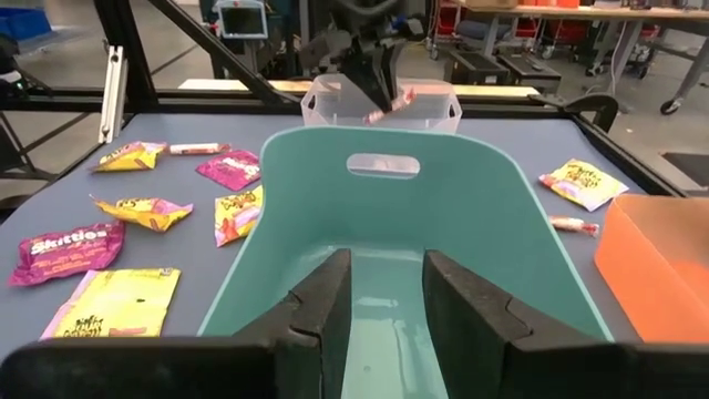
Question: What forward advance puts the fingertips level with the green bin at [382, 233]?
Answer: Roughly 20.3 centimetres ahead of the tips.

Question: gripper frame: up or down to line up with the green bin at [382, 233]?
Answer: Move down.

